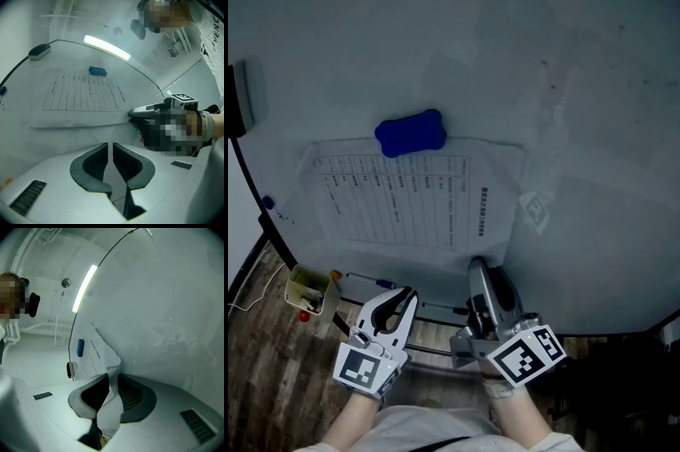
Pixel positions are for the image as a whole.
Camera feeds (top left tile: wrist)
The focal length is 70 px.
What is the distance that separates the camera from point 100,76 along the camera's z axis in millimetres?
255

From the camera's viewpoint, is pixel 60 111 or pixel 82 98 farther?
pixel 82 98

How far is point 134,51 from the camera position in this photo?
4.186 feet

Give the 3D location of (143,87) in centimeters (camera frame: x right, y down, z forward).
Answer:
(24.2, -18.8, 45.9)

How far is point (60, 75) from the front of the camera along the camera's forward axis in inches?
6.49

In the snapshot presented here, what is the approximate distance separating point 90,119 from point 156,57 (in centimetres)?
228.5

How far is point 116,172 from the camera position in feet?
0.429

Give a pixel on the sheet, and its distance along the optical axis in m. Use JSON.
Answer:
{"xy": [79, 91], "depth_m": 0.176}

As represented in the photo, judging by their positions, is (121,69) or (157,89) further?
(157,89)

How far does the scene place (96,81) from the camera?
0.230 metres

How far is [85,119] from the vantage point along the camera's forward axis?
152 mm

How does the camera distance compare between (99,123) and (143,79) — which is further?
(143,79)

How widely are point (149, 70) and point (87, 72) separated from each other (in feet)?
6.962

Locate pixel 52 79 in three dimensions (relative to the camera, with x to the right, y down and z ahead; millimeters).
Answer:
(-180, -98, 144)

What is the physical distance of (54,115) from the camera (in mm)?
118

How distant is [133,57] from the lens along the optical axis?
140.0cm

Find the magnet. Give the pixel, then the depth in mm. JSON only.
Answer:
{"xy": [97, 70], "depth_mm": 239}

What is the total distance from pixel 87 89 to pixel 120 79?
0.679ft

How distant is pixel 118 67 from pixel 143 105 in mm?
310
